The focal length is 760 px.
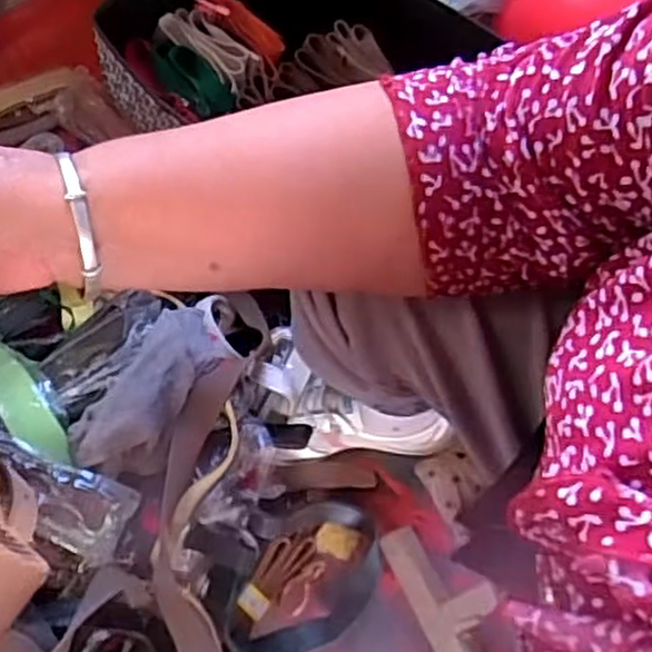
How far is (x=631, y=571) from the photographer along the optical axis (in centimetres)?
26.4

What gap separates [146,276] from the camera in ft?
1.081

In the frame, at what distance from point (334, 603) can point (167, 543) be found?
0.191 meters

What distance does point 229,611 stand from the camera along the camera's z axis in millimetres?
734

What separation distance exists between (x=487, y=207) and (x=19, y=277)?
0.205 metres

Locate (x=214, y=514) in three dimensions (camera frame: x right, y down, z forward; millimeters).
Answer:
(-106, 162, 722)

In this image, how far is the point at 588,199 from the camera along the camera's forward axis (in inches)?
12.46

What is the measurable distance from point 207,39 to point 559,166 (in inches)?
29.01

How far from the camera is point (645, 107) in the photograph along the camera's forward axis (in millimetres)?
273

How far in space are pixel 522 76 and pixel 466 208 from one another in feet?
0.199

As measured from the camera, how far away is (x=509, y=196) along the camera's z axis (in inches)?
13.56

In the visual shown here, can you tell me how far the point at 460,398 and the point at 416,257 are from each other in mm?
138

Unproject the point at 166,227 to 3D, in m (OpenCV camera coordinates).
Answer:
(-0.066, -0.041, 0.305)

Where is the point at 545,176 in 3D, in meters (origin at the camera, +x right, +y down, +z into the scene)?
(0.086, -0.063, 0.323)

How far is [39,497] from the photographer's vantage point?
623 mm

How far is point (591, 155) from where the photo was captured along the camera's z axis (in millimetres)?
300

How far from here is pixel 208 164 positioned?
31.0 centimetres

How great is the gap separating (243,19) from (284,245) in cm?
72.2
